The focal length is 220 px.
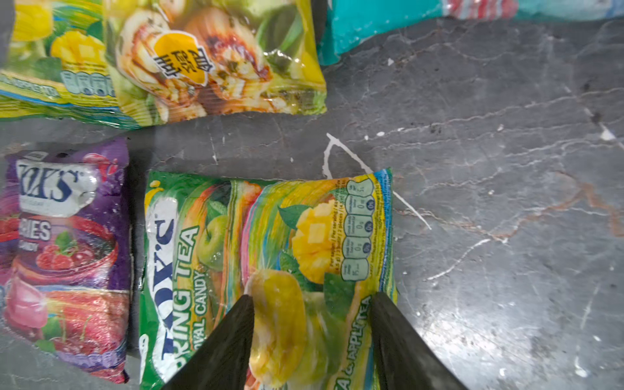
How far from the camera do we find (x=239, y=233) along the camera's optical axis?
96 mm

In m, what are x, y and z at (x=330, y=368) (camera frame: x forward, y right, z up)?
(0.083, 0.007, -0.065)

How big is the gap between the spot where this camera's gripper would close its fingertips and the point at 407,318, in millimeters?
55

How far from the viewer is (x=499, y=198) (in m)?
0.100

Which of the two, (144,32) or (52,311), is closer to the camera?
(144,32)

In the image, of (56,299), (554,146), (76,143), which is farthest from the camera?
(76,143)

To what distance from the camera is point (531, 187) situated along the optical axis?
0.097 metres

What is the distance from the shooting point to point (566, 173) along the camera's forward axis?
0.094 meters

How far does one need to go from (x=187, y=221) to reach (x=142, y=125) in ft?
0.272

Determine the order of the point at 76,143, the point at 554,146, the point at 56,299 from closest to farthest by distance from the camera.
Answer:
the point at 554,146 → the point at 56,299 → the point at 76,143

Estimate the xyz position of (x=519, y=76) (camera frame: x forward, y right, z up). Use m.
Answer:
(0.098, 0.093, 0.045)

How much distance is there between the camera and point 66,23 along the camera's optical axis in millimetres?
129

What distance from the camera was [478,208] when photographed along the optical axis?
4.04 inches

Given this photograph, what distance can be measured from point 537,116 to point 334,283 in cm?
11.2

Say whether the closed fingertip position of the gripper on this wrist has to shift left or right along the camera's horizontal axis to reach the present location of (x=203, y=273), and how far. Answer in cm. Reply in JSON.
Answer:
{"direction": "left", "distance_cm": 4.9}

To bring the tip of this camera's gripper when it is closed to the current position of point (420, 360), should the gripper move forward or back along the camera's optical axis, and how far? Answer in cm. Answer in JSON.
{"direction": "back", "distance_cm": 3.4}

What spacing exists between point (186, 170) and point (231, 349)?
0.115 m

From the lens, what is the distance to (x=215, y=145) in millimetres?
143

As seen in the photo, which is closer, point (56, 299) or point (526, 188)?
point (526, 188)

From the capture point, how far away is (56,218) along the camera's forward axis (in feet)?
0.456

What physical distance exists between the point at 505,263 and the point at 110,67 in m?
0.218

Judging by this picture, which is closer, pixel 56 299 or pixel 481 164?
pixel 481 164

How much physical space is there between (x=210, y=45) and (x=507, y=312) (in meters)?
0.173

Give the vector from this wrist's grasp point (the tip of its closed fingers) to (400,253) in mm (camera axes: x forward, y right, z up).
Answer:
(18, 47, 17)

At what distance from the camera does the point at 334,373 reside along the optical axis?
0.271ft

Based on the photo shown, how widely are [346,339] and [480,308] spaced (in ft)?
0.226

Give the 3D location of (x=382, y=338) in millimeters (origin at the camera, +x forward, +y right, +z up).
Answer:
(77, 25, -51)
